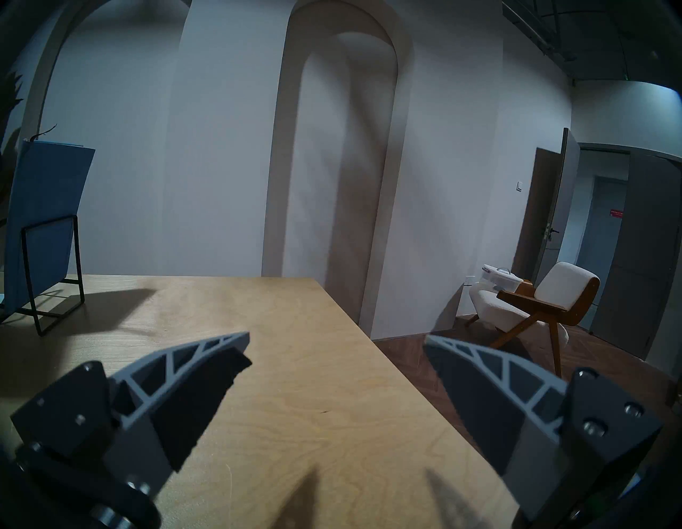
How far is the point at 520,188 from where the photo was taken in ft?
7.917

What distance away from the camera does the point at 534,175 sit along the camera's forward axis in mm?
2467

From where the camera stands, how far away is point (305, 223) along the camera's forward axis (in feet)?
5.374

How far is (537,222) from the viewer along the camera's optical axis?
8.835ft

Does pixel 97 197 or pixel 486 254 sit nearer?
pixel 97 197

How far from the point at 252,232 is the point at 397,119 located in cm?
115.9

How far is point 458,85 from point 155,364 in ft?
7.048

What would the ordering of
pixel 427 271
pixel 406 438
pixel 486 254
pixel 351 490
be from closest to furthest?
pixel 351 490
pixel 406 438
pixel 427 271
pixel 486 254

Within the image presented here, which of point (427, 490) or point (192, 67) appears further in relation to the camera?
point (192, 67)

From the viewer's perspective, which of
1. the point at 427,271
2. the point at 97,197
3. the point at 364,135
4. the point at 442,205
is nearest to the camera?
the point at 97,197

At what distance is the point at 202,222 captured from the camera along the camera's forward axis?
4.033 ft

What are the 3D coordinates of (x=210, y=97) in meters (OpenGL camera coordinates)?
(-0.588, 0.770, -1.086)

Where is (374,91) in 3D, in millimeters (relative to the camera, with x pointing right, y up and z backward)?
(238, 1111, -1569)

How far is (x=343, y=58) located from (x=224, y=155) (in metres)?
0.968

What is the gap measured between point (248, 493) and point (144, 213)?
1.512m

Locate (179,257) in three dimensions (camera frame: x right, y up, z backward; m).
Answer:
(-0.782, 0.031, -1.230)

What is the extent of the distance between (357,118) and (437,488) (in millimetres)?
1781

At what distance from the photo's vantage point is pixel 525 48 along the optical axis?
6.614 ft

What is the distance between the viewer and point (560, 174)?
2269 millimetres

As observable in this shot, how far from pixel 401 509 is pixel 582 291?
198.5cm

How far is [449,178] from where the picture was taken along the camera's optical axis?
5.769 feet

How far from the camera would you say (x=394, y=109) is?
1618mm

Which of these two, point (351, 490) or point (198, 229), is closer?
point (351, 490)
